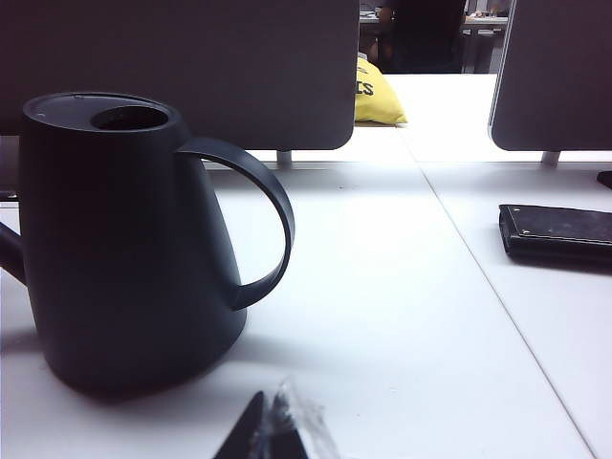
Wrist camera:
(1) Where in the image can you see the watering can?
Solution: (125, 239)
